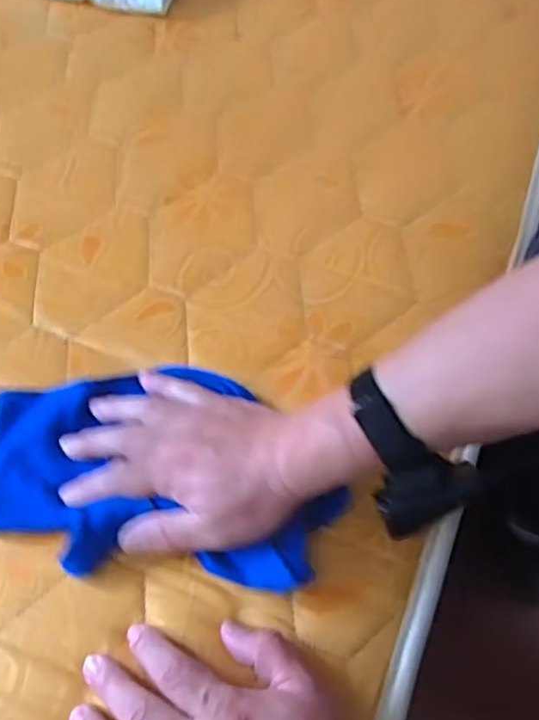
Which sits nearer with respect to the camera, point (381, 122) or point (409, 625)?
point (409, 625)

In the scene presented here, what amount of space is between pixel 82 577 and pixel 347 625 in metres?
0.184

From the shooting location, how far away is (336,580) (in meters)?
0.459

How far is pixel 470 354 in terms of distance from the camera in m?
0.377

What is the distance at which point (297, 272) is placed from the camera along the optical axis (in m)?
0.591

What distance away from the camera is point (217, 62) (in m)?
0.756

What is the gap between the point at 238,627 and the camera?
44.4 cm

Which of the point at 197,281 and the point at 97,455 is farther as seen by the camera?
the point at 197,281

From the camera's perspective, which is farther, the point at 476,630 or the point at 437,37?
the point at 476,630

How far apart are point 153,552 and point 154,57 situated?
57.7 centimetres

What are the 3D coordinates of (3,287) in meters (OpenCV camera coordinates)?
(-0.239, -0.066, 0.581)

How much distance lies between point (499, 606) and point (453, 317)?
2.239 feet

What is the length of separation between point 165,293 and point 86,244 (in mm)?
97

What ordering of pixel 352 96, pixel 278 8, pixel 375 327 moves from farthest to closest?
pixel 278 8 > pixel 352 96 > pixel 375 327

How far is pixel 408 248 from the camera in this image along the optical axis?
2.017 feet

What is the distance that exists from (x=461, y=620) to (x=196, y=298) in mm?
644

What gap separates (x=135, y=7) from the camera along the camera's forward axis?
31.18 inches

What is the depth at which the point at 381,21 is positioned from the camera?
0.794 m

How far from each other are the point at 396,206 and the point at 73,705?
0.496 m

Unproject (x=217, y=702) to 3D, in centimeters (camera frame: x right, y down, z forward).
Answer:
(-3.1, 19.7, 38.5)

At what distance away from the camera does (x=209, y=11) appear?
819mm

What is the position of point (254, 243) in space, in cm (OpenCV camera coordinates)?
(-1.5, -10.8, 60.3)

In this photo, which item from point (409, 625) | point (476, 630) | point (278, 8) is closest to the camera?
point (409, 625)
